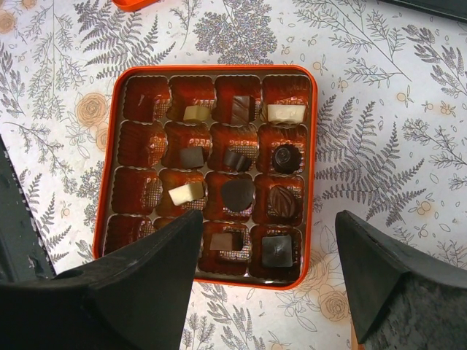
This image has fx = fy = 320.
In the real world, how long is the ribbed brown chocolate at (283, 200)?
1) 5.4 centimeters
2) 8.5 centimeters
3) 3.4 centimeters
3)
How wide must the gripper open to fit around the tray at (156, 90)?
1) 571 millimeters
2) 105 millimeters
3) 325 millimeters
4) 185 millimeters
4)
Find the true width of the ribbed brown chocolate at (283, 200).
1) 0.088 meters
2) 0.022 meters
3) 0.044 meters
2)
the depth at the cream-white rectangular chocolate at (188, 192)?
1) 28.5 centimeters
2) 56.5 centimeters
1)
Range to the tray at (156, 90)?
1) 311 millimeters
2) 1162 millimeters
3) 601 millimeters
1)
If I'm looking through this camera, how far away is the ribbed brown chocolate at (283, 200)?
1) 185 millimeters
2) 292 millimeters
2)
